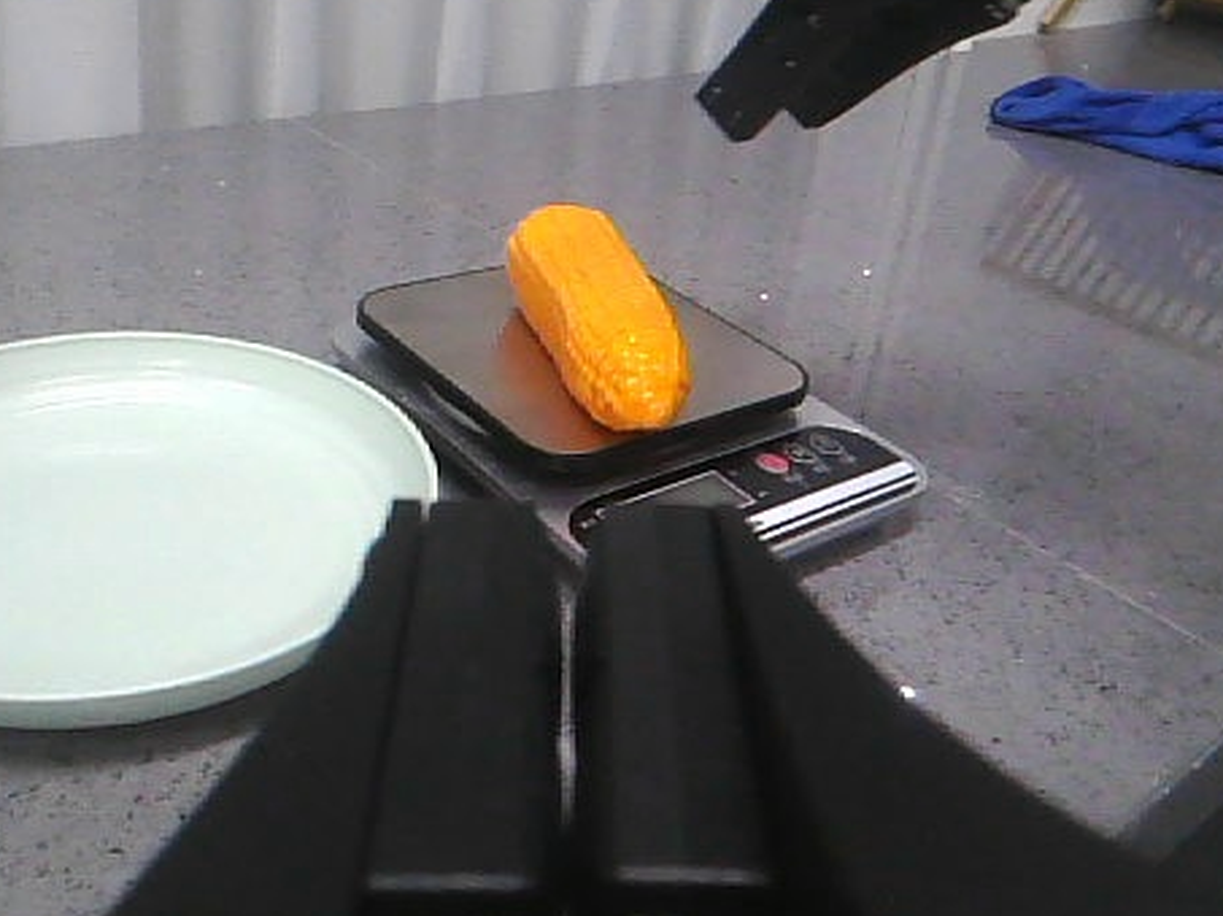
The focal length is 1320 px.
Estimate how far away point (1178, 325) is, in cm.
66.4
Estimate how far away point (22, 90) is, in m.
0.733
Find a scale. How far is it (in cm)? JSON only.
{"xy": [446, 347], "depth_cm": 49.3}
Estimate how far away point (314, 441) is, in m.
0.463
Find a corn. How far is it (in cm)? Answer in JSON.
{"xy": [598, 309], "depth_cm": 46.1}
